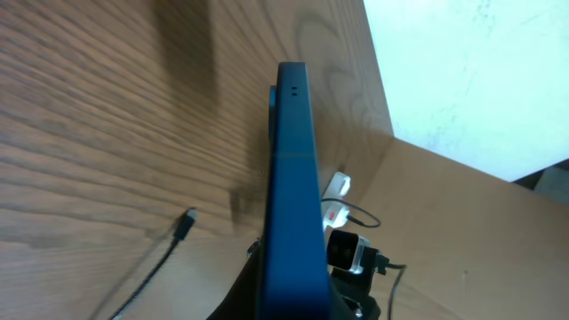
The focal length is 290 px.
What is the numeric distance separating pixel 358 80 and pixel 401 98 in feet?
0.68

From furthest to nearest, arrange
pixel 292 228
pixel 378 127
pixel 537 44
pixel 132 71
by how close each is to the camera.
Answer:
pixel 378 127 → pixel 537 44 → pixel 132 71 → pixel 292 228

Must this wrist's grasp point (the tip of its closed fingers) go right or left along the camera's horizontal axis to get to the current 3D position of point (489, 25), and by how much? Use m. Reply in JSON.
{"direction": "right", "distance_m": 0.220}

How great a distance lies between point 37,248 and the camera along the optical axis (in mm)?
175

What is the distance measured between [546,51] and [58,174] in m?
0.45

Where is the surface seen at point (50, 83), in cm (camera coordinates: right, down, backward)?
(-12.0, -3.9, -14.5)

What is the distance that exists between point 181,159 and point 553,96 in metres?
0.47

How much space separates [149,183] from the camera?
223 mm

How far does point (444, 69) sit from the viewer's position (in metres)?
0.44

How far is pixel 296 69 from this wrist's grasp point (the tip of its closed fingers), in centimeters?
8.0

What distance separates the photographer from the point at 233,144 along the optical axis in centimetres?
28.8

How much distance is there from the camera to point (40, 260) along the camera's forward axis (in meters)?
0.18

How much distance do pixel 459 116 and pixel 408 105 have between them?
4.51 inches

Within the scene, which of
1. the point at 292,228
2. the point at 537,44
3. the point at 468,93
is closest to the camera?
the point at 292,228

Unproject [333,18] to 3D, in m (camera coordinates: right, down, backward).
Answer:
(0.055, -0.167, -0.338)

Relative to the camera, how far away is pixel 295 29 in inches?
11.36

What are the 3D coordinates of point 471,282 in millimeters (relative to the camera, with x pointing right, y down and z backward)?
(531, 350, -821)

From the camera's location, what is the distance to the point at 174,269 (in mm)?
298

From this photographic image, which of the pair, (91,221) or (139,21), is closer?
(139,21)

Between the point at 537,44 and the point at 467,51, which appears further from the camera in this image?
the point at 467,51

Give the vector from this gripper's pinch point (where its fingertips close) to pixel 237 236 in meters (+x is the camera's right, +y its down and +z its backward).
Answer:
(-0.063, 0.066, -0.284)

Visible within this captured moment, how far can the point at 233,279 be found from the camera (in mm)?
428

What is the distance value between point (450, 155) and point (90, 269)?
3.062ft

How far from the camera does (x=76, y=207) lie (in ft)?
0.60

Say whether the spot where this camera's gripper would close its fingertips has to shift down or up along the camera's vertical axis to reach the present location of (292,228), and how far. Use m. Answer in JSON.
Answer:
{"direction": "up", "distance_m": 0.017}

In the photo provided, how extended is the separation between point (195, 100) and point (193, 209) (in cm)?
11.1
